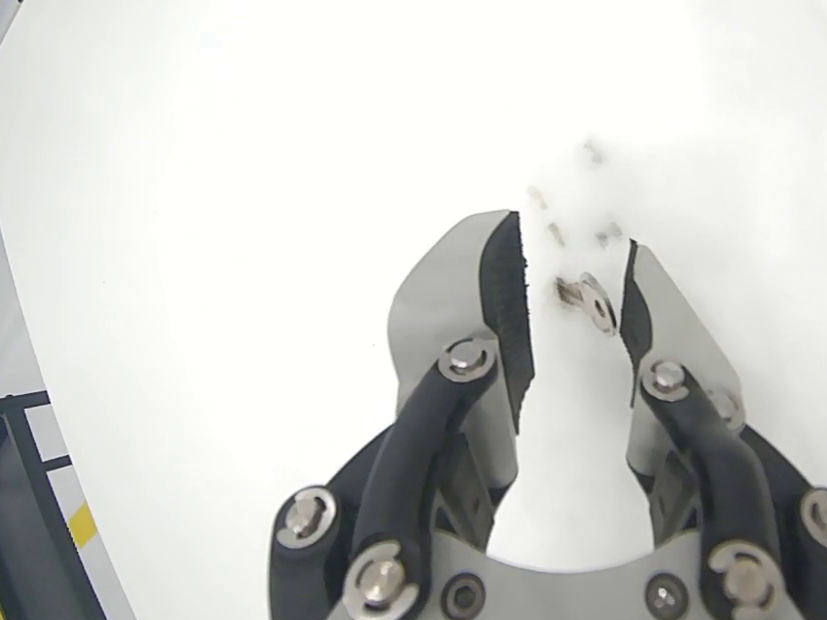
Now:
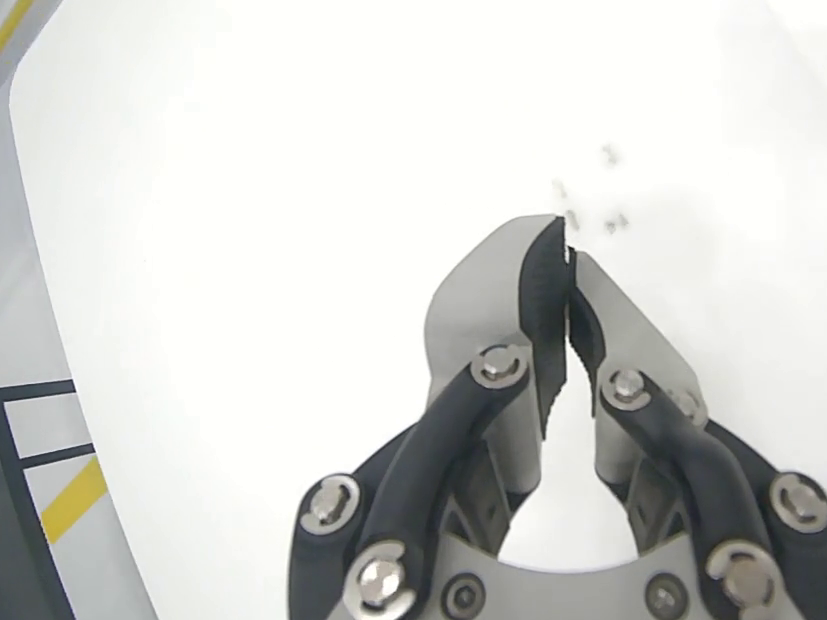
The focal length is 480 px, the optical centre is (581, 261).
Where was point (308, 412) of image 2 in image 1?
[274, 433]
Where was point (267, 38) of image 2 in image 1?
[224, 33]
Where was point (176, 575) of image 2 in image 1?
[159, 593]
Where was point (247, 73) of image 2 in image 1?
[206, 72]
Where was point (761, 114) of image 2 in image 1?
[753, 97]
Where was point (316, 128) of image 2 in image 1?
[273, 129]
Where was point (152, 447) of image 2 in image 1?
[132, 463]
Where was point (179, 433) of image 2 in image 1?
[155, 450]
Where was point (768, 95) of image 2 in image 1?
[761, 74]
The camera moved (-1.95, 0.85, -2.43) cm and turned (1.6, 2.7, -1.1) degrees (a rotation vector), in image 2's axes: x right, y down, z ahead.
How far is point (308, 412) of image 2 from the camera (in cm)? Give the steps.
In image 1: (274, 433)
Lens distortion: too large to triangulate
Estimated depth ≈ 22.9 cm
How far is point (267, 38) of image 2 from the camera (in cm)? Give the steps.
In image 1: (224, 33)
Lens distortion: too large to triangulate
Estimated depth ≈ 25.1 cm
